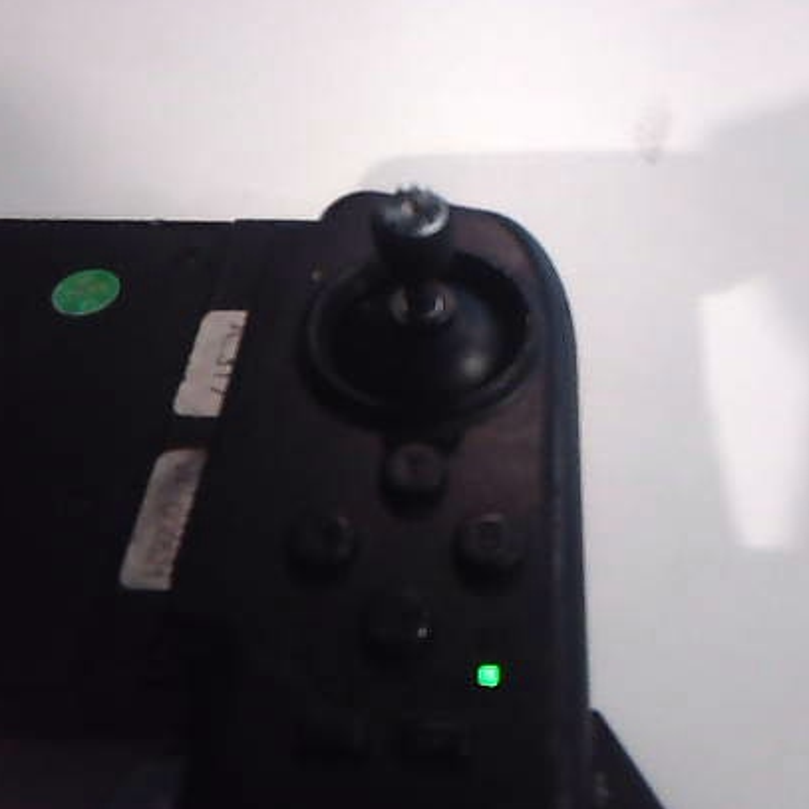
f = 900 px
Q: left/right distance from the fingertips to the green light at (485, 674)
A: 1.0 centimeters to the right
Q: image from the wrist: is it up or down to get on the green light at (485, 674)
A: Up
